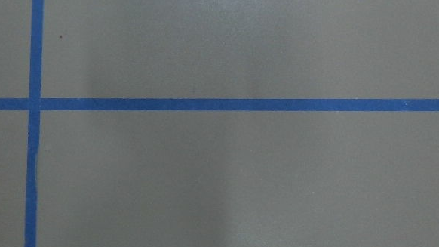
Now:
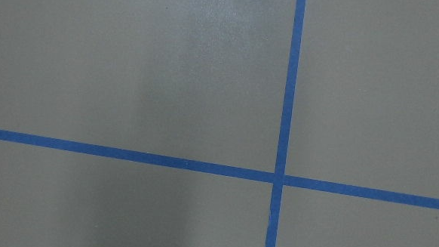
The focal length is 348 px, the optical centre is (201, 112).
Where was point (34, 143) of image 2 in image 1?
[215, 108]
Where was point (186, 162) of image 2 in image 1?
[402, 102]
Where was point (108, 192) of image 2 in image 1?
[315, 152]
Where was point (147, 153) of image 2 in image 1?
[353, 99]
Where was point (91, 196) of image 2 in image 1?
[297, 159]
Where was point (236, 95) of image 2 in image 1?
out of view
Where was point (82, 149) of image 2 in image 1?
[274, 107]
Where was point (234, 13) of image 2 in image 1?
out of view
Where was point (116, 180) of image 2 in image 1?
[322, 136]
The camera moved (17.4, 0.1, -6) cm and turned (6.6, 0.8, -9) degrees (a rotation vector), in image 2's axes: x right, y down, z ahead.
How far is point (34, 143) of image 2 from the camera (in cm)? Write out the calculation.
Match in image 1: (215, 108)
Lens distortion: small
Corrected for the turn = (215, 108) rotated by (-6.6, -0.8, 9) degrees = (208, 150)
Disparity in x = 208 − 34 = 174 px
Pixels from centre = 208 − 201 = 7 px
Depth = (focal length × move right − pixels from centre × move ahead) ÷ disparity = (348 × 17.4 − 7 × (-6)) ÷ 174 = (6055.2 − (-42)) ÷ 174 = 6097.2 ÷ 174 = 35.0 cm
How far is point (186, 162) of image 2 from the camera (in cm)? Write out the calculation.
Match in image 1: (402, 102)
Lens distortion: small
Corrected for the turn = (402, 102) rotated by (-6.6, -0.8, 9) degrees = (393, 173)
Disparity in x = 393 − 186 = 207 px
Pixels from centre = 393 − 201 = 192 px
Depth = (focal length × move right − pixels from centre × move ahead) ÷ disparity = (348 × 17.4 − 192 × (-6)) ÷ 207 = (6055.2 − (-1152)) ÷ 207 = 7207.2 ÷ 207 = 34.8 cm
